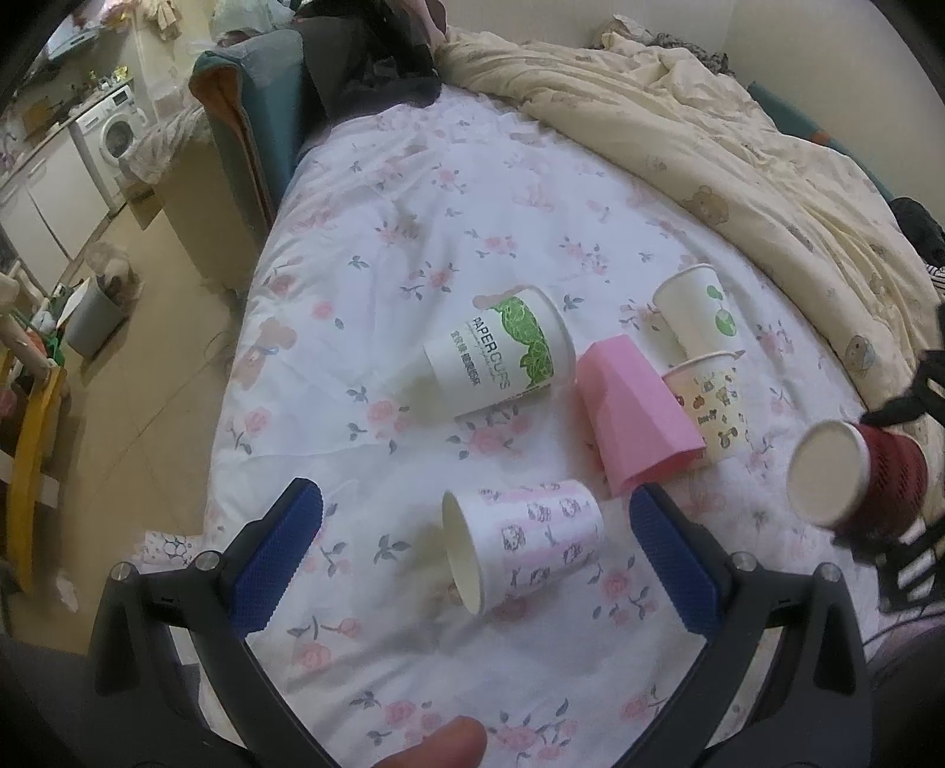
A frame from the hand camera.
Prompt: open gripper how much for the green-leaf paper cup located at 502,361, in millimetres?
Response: Close to 57 millimetres.

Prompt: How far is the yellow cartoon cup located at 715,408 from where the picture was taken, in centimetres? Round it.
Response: About 20 centimetres from the camera.

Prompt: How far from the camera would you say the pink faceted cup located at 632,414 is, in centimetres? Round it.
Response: The camera is 20 centimetres from the pink faceted cup located at 632,414.

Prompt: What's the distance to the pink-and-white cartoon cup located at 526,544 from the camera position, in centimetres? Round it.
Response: Close to 15 centimetres.

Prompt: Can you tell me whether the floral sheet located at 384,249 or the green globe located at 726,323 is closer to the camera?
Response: The green globe, it seems.

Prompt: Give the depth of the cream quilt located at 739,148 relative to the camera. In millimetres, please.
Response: Roughly 488 millimetres.

